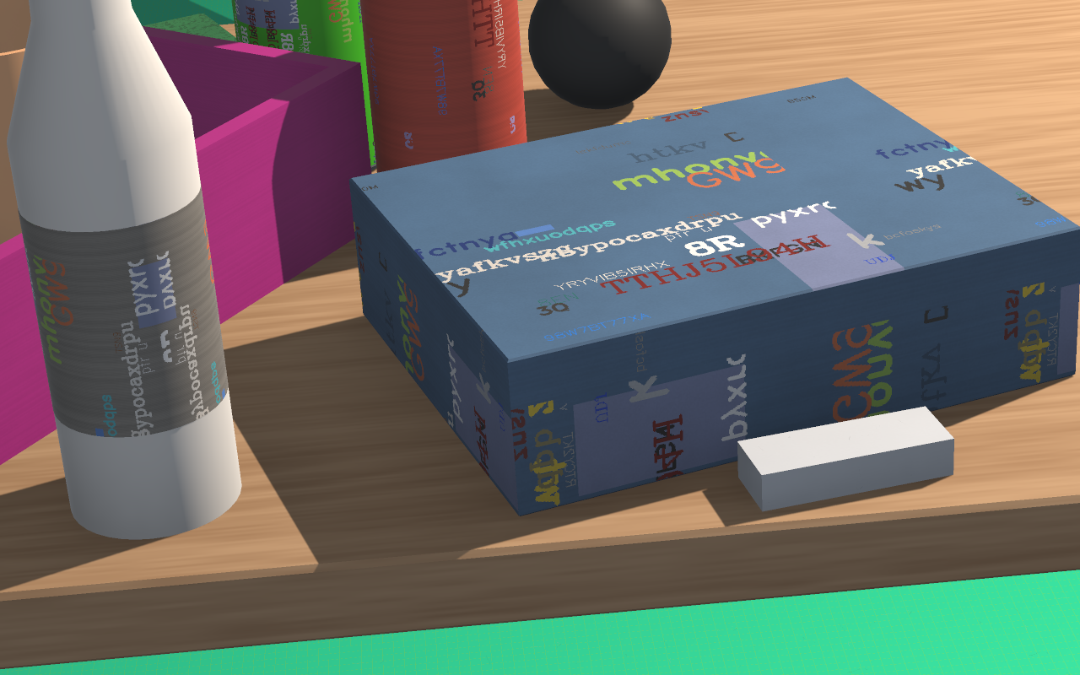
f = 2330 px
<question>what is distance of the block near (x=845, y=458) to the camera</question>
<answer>Approximately 787mm</answer>
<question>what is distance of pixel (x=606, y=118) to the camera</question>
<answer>Approximately 1117mm</answer>
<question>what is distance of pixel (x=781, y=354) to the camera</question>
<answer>Approximately 805mm</answer>
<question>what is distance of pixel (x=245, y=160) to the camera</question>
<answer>Approximately 934mm</answer>
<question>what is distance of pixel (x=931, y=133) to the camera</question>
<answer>Approximately 918mm</answer>
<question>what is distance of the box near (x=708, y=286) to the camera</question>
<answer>Approximately 806mm</answer>
